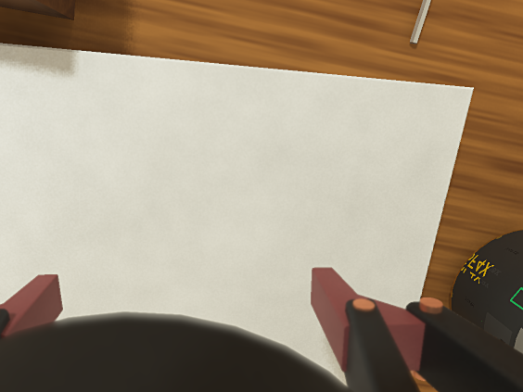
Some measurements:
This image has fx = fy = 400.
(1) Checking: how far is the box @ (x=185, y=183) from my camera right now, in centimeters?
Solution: 15 centimeters
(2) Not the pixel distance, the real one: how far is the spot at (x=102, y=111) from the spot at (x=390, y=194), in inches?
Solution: 4 inches
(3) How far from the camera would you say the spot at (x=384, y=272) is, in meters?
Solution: 0.17 meters
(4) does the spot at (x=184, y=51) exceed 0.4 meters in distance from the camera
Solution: no
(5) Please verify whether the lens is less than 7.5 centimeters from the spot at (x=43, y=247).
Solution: no
